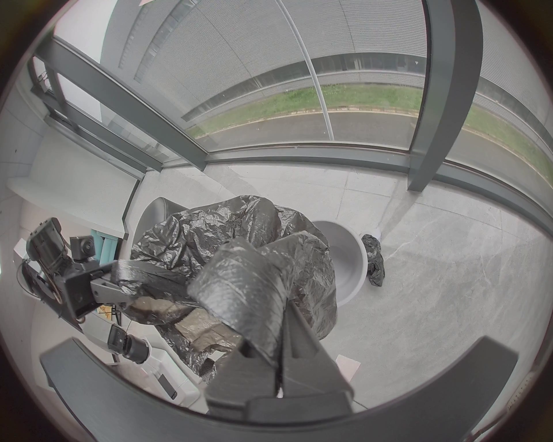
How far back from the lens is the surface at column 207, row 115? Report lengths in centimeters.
70.2 cm
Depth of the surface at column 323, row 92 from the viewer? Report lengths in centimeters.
40.7 cm
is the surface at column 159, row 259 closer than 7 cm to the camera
no
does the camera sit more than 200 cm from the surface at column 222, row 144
no
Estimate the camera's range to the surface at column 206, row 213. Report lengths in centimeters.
18.0 cm
